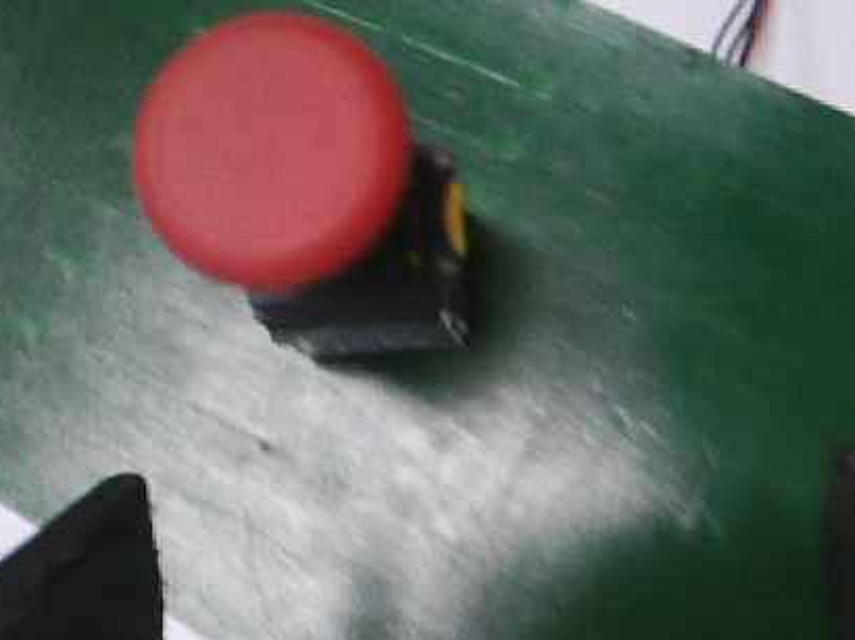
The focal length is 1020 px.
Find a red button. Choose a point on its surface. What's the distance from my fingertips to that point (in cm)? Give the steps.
Where the fingertips would meet: pixel (499, 538), depth ≈ 11.7 cm
Red button: pixel (270, 136), depth ≈ 13.6 cm
Ahead = object depth - fingertip depth = 13.6 - 11.7 = 1.9 cm
Right of the fingertips ≈ -3.0 cm
Down from the fingertips ≈ -4.8 cm
Distance = sqrt(ahead^2 + right^2 + down^2) = sqrt(1.9^2 + (-3.0)^2 + (-4.8)^2) = 6.0 cm
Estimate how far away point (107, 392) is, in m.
0.20
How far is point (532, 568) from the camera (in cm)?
18.3
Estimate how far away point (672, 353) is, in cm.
19.1
